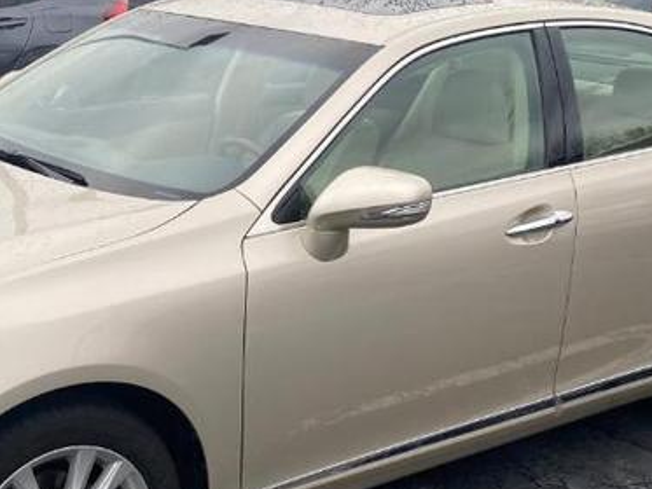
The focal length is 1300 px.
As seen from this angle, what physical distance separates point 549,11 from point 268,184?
1.33m

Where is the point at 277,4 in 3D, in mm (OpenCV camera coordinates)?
(-166, -791, 4372)

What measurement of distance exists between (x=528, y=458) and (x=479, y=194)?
122cm

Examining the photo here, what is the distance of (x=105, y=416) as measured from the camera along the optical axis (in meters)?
3.00

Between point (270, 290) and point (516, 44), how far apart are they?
1313 millimetres

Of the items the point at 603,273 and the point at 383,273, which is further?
the point at 603,273

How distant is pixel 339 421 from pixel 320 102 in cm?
88

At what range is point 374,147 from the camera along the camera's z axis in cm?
369

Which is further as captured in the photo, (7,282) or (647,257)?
(647,257)

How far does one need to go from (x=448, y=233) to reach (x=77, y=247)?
1.13 metres

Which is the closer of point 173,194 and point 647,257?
point 173,194

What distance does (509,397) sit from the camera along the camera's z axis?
402cm

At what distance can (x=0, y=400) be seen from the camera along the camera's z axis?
2.79 metres

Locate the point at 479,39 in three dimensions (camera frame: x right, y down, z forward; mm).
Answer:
(456, -613, 4034)

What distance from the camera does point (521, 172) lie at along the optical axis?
4006 millimetres

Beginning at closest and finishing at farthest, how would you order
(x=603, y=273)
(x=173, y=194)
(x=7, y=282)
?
(x=7, y=282)
(x=173, y=194)
(x=603, y=273)

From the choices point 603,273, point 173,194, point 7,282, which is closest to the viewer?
point 7,282

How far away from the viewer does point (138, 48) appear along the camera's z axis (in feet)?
14.1

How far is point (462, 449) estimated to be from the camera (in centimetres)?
394

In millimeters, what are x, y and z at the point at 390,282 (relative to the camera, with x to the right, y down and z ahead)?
(173, 103, 3558)

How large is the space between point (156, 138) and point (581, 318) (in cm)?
144

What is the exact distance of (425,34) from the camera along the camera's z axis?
12.8ft

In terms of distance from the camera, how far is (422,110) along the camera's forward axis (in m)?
3.85
